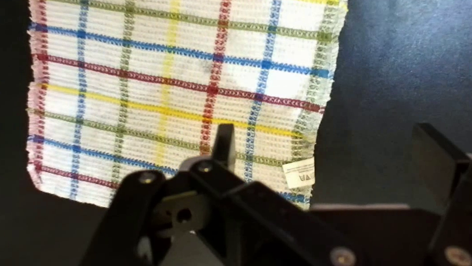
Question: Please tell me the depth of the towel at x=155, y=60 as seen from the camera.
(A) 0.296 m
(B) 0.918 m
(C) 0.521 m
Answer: A

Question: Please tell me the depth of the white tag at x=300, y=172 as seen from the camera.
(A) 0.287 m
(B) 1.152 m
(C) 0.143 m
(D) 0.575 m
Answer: A

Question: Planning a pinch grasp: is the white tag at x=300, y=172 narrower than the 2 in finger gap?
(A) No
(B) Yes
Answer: B

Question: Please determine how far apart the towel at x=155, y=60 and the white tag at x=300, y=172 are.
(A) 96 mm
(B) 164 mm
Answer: B

